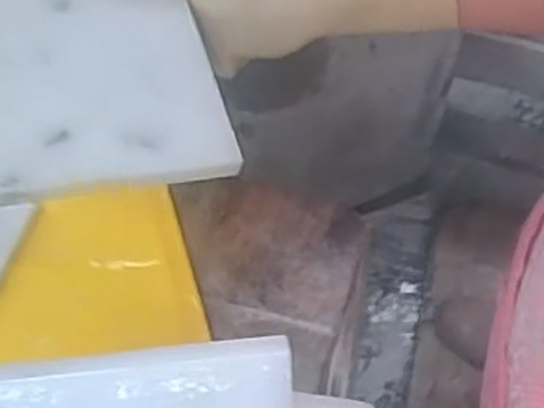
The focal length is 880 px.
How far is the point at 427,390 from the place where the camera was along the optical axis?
1.167 metres

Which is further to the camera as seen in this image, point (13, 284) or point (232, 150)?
point (13, 284)

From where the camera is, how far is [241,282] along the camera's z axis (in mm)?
441

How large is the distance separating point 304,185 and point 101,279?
0.680 m

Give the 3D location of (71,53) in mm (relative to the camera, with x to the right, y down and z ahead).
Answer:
(-69, -51, 319)

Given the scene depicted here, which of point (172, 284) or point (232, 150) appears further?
point (172, 284)

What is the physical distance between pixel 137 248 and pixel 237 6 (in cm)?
14.7

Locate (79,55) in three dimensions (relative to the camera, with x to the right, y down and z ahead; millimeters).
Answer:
(-66, -51, 320)

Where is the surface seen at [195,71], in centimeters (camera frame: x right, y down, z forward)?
(-2.7, -4.8, 32.8)

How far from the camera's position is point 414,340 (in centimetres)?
120.3

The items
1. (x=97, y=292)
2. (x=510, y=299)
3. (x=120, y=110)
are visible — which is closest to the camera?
(x=120, y=110)

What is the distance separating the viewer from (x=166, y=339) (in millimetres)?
429

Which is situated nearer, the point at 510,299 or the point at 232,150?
the point at 232,150

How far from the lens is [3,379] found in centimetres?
23.7

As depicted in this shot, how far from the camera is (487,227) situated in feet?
4.058

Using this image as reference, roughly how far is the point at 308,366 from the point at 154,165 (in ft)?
0.533

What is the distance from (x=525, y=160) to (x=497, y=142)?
0.054m

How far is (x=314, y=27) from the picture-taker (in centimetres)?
34.7

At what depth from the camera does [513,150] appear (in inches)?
46.69

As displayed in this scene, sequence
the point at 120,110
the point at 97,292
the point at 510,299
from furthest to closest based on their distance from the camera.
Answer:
the point at 97,292 > the point at 510,299 > the point at 120,110

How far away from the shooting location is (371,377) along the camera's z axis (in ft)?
3.914

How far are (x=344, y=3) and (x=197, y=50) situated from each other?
5.8 cm

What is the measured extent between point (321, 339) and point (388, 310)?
825 millimetres
